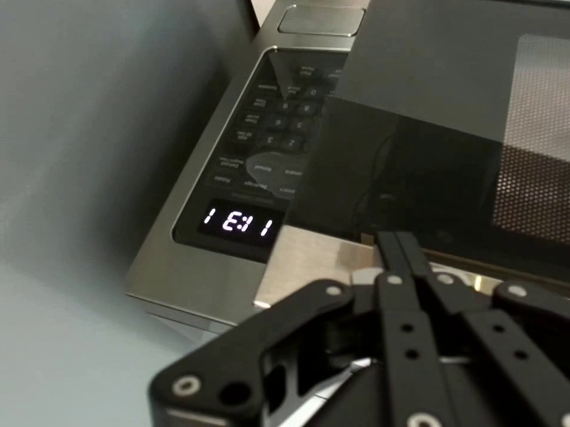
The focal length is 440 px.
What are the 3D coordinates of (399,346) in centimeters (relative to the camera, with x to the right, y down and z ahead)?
(2.4, 2.8, 8.9)

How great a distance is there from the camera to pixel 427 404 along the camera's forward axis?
70 millimetres

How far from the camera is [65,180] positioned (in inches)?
11.49

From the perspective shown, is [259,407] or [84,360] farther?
[84,360]

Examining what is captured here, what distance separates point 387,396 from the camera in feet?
0.245

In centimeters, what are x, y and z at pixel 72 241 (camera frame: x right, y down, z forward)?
(-14.5, 1.9, 30.9)

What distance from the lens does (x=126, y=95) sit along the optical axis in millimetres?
319

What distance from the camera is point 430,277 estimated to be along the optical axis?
0.126 m

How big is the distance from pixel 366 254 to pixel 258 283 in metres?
0.092

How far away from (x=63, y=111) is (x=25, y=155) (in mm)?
35

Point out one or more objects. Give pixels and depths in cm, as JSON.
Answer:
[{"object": "lit control panel", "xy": [268, 131], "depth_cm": 30.2}]

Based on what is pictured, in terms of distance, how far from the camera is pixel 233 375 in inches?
3.50

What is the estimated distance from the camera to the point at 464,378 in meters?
0.088

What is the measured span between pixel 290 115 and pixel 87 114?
133mm

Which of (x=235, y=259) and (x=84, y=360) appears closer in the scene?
(x=235, y=259)

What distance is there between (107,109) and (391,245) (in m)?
0.239

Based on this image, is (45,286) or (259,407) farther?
(45,286)

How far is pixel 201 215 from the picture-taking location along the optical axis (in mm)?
280
